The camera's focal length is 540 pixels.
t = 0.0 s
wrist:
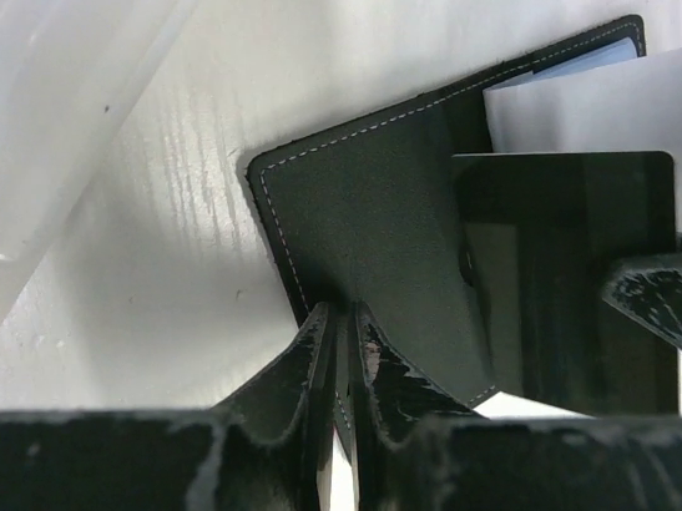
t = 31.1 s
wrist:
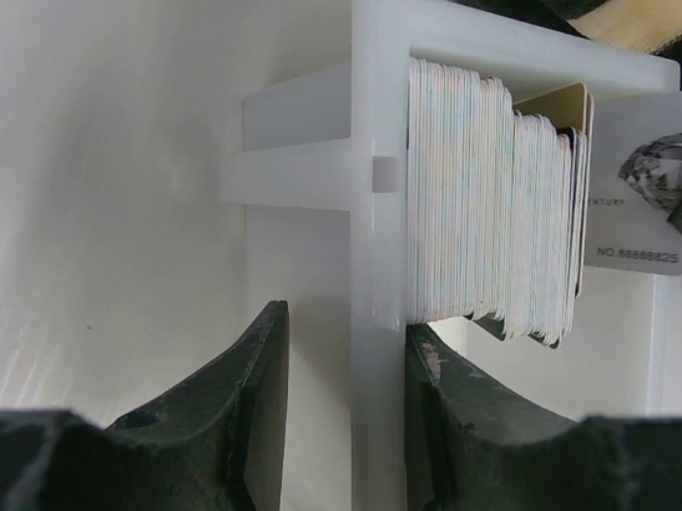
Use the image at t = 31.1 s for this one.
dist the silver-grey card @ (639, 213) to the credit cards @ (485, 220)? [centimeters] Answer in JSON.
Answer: {"value_cm": 7.5}
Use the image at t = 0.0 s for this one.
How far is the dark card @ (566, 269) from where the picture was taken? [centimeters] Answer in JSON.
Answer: {"value_cm": 14.2}
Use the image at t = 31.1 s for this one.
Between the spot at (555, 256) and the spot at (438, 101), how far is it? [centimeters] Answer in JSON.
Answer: {"value_cm": 5.1}
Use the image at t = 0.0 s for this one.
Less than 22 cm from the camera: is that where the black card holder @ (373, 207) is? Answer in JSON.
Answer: {"value": true}
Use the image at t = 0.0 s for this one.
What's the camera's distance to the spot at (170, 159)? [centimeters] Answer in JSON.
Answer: {"value_cm": 12.7}
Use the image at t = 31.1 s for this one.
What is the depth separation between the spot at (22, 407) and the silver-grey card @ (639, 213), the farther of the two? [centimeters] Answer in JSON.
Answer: {"value_cm": 2.2}
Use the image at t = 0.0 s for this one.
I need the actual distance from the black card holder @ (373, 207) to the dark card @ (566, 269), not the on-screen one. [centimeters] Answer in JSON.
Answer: {"value_cm": 5.5}
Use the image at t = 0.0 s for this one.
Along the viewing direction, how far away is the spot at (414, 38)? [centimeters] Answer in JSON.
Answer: {"value_cm": 15.1}
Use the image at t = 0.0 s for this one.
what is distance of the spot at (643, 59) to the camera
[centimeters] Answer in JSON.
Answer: {"value_cm": 14.5}
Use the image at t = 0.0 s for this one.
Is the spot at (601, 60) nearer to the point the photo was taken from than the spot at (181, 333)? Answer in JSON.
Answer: {"value": false}
